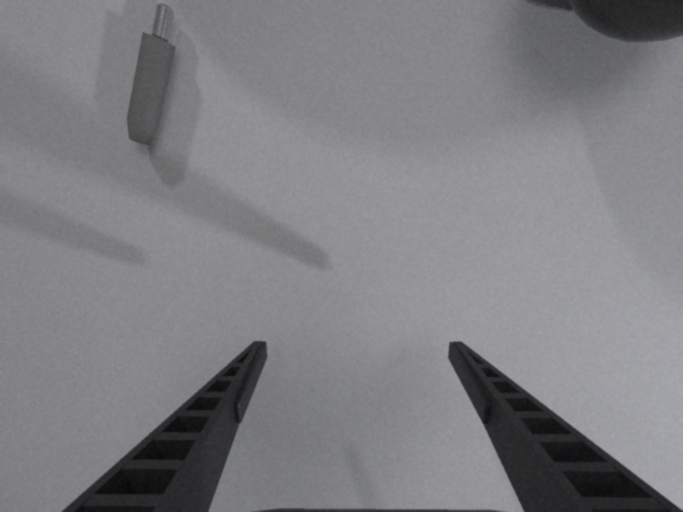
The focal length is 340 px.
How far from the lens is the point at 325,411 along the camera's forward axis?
0.545ft

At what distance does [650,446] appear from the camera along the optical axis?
0.546 ft

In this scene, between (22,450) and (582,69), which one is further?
(22,450)

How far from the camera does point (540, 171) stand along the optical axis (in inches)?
5.27

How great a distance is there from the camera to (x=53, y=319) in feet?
0.514

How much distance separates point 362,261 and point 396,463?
108 millimetres

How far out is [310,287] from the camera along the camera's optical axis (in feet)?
0.490

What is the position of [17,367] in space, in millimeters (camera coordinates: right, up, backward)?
(-155, -53, -164)

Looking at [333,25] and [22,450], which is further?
[22,450]

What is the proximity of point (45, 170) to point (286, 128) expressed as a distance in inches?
3.93

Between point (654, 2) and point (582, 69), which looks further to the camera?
point (582, 69)

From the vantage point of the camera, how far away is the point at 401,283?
14.8 cm

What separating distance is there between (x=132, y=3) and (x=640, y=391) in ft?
0.868

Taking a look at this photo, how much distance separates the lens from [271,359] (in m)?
0.159

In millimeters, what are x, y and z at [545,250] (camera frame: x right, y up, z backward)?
(85, 2, -142)

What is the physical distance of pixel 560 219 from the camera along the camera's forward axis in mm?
139

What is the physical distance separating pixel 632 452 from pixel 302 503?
0.549 ft

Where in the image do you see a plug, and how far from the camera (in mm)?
(151, 78), 120 mm
